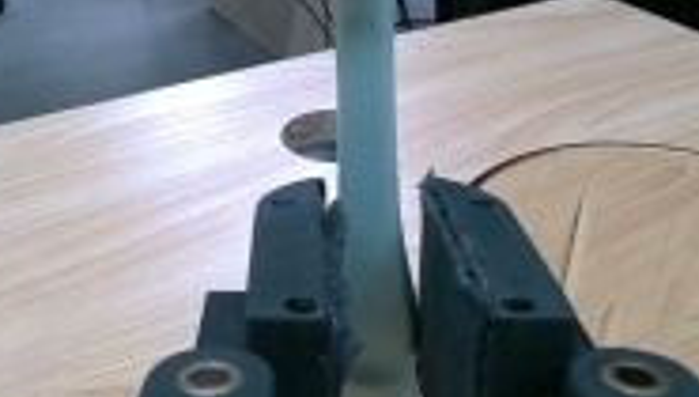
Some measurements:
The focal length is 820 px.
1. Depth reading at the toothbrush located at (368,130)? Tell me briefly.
3.9 in, roughly.
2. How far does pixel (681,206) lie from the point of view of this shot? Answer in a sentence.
I'd say 6.6 in.
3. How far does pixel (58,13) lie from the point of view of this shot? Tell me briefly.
Around 83.6 in.
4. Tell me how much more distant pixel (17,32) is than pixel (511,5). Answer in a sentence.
Pixel (17,32) is farther by 22.2 in.
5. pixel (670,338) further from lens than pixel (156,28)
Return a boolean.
false
